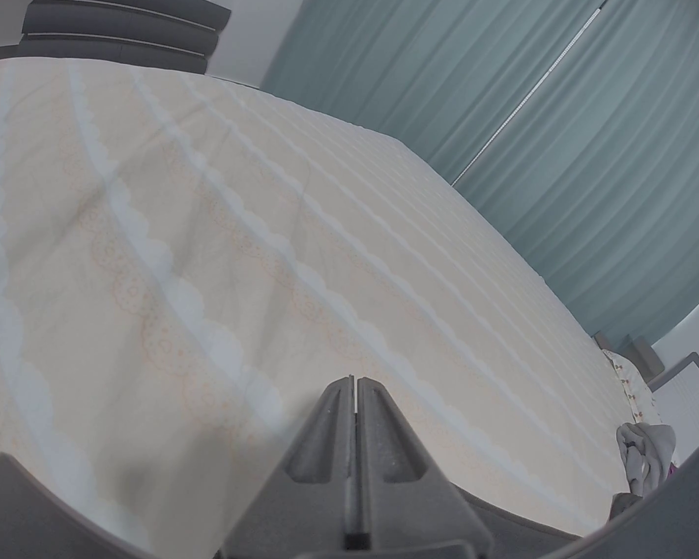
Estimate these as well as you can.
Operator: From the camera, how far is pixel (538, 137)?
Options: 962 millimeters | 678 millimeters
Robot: 962 millimeters
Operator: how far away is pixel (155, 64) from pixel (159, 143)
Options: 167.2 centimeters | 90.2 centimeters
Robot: 167.2 centimeters
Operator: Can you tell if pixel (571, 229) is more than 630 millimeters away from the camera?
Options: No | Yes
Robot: Yes
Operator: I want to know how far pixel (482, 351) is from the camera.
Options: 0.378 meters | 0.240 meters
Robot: 0.240 meters
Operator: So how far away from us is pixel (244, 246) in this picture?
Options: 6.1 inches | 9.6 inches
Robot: 6.1 inches
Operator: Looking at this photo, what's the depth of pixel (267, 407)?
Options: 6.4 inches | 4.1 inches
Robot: 4.1 inches
